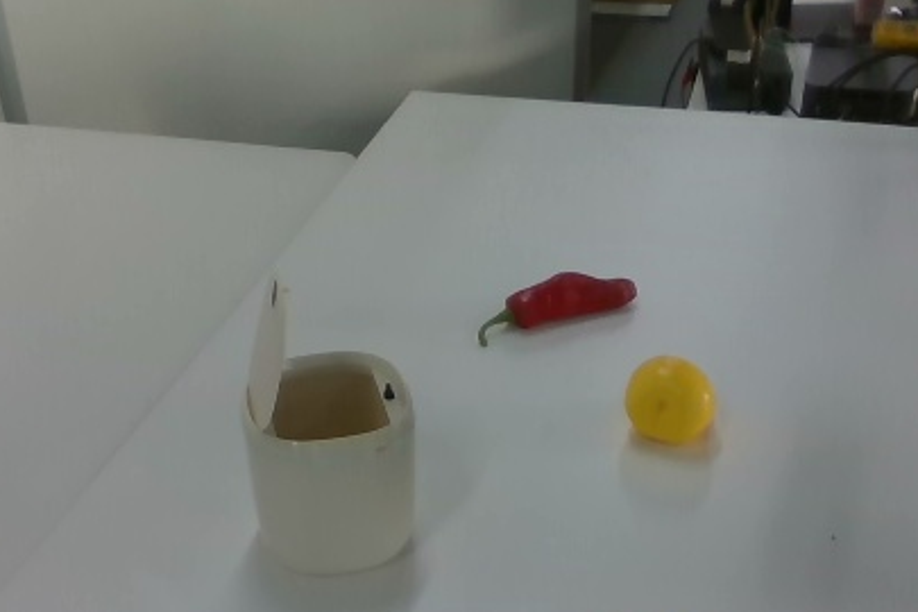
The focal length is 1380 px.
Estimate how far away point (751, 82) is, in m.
1.088
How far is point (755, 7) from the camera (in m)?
1.047
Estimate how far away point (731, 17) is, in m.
1.014
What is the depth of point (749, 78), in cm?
108.6
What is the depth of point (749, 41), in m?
1.040
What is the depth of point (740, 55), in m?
1.078
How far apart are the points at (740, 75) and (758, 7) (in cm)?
5.8
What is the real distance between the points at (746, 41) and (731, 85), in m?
0.055
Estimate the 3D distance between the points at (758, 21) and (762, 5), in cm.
1.3
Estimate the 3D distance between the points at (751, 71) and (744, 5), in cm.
8.8
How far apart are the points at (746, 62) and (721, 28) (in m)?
0.052
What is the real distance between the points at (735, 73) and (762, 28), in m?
0.038
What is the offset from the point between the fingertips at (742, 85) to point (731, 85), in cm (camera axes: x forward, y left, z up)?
-0.9, 1.2, -0.3
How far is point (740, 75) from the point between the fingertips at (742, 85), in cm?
1.9
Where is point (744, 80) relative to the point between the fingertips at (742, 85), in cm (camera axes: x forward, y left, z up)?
-1.9, 0.4, -0.2
